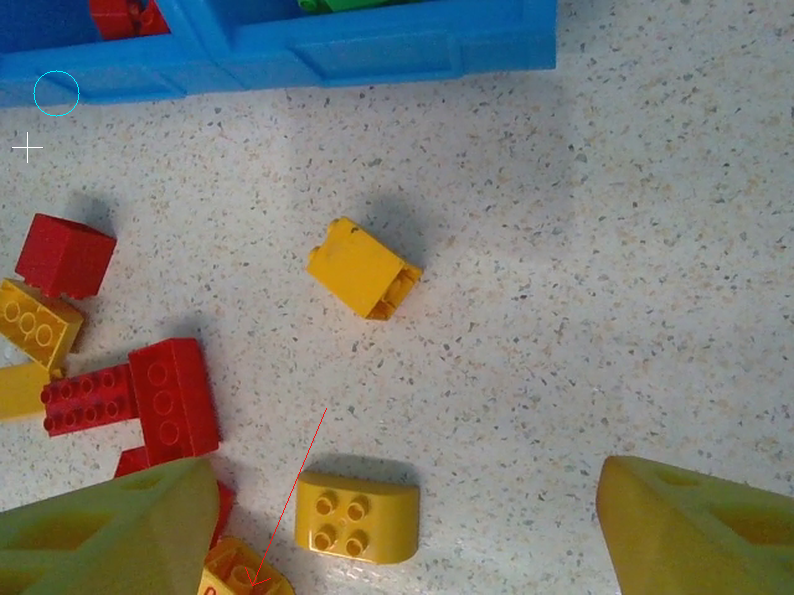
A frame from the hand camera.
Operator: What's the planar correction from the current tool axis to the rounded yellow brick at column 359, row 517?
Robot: left: 20mm; down: 114mm
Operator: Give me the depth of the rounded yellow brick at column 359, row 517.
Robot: 221mm
